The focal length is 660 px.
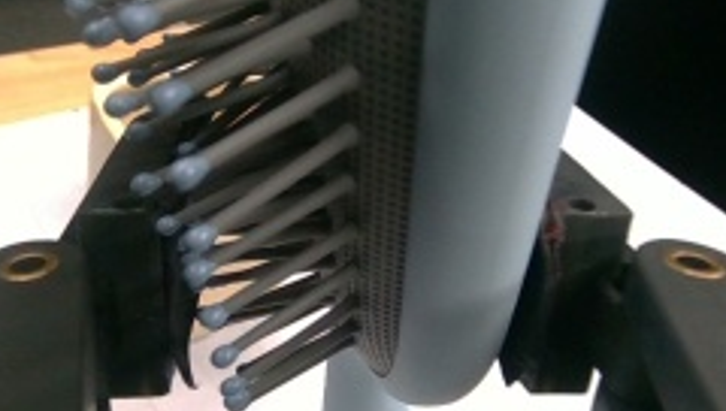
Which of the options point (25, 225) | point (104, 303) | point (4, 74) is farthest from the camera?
point (4, 74)

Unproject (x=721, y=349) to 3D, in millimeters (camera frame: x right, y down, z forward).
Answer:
(35, 14, 68)

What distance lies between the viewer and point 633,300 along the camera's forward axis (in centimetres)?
8.1

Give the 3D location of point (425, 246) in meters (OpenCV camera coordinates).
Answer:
(0.007, 0.005, 0.078)

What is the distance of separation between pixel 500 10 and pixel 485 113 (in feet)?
0.04

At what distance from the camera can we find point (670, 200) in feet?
1.82

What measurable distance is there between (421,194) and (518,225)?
0.039 ft

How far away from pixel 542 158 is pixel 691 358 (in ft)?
0.08

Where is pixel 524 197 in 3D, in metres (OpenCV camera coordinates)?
(0.018, -0.001, 0.074)

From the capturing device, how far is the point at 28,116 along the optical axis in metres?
0.41

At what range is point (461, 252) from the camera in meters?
0.08

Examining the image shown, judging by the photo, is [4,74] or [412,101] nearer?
[412,101]

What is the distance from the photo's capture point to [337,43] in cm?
7.1

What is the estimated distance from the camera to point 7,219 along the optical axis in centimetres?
33.1

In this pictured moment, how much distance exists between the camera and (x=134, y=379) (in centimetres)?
8.5

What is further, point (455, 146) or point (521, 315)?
point (521, 315)

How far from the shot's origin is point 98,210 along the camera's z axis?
0.08 m

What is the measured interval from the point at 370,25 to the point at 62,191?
335 millimetres

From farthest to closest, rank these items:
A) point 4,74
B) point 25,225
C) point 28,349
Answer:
point 4,74 > point 25,225 > point 28,349

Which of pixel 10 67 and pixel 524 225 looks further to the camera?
pixel 10 67

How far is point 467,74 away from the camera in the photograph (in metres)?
0.06

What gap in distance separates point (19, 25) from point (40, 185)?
140.9 centimetres

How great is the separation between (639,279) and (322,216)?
0.04 meters
